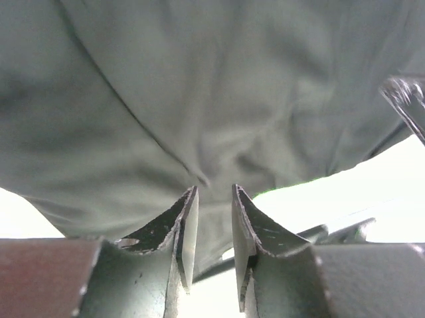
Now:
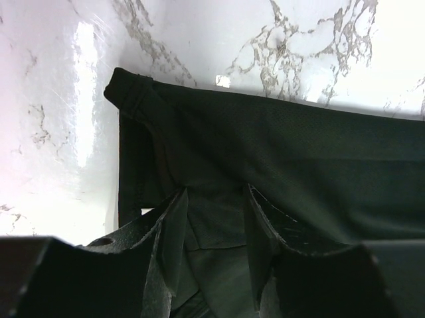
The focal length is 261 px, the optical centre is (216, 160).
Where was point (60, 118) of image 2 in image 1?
out of view
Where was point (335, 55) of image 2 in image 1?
out of view
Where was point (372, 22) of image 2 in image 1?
out of view
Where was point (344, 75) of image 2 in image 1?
out of view
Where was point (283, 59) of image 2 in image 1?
out of view
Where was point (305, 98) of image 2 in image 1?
out of view
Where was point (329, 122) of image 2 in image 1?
out of view
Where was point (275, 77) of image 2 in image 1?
out of view
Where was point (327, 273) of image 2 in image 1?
on the gripper
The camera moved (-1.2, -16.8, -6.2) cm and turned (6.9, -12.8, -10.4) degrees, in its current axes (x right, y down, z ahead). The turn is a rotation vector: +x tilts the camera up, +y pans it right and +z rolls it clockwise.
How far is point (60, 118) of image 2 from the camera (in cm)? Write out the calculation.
Same point in image 1: out of view, so can't triangulate
Estimated depth ≈ 11.5 cm
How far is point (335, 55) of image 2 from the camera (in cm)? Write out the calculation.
Same point in image 1: out of view, so can't triangulate
Estimated depth ≈ 12.9 cm
